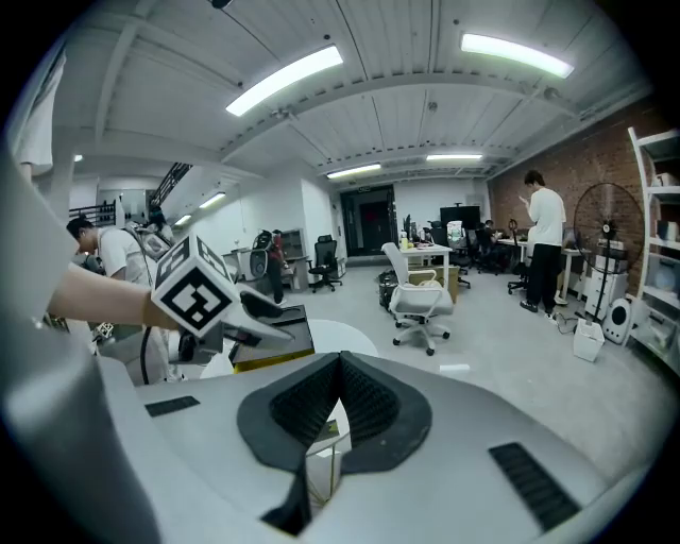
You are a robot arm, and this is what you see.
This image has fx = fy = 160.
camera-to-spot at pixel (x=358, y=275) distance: 383 cm
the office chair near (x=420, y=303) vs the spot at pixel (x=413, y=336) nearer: the office chair near (x=420, y=303)
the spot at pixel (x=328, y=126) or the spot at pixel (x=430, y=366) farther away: the spot at pixel (x=328, y=126)
